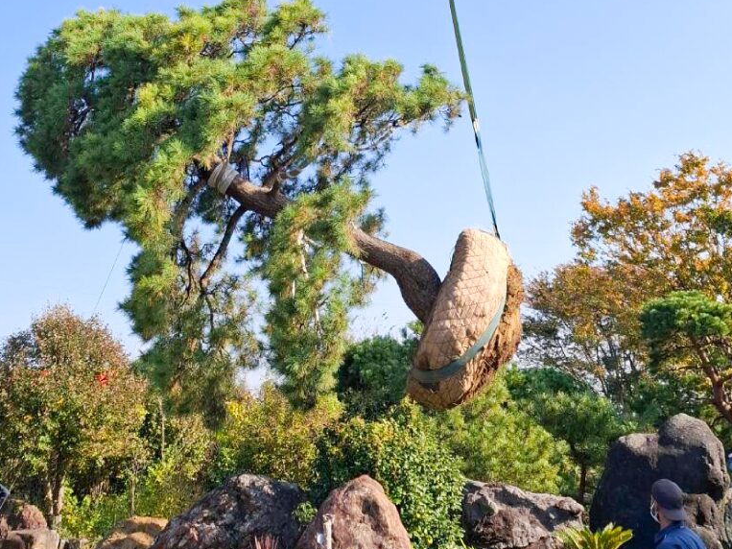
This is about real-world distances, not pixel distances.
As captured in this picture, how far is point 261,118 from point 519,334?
151 inches

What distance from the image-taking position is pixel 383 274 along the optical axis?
8421 millimetres

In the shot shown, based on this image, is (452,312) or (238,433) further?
(238,433)

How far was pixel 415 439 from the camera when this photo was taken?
8.14 m

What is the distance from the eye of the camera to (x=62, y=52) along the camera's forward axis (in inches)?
367

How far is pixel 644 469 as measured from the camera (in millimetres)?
7642

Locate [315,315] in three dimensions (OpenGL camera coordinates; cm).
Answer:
(-47, -38, -680)

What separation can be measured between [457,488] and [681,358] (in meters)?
12.0

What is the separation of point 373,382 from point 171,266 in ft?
18.7

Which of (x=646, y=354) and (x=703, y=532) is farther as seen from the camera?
(x=646, y=354)

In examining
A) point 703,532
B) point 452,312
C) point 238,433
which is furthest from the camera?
point 238,433

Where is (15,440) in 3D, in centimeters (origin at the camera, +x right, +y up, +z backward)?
(-778, -367, -1624)

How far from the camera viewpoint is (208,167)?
7639 mm

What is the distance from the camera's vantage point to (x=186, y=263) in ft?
28.0

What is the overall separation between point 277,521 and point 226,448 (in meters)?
2.91

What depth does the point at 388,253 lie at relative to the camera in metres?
7.08

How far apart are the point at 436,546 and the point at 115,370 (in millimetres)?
12134

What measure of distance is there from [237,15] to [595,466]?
1149cm

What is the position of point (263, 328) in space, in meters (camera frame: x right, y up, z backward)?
(-1.15, -0.61, -8.21)

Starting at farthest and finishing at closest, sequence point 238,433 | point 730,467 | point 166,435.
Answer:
point 166,435
point 730,467
point 238,433

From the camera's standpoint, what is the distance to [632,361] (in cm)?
2582

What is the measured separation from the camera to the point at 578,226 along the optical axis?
24.5 metres

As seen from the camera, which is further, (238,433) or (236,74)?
(238,433)
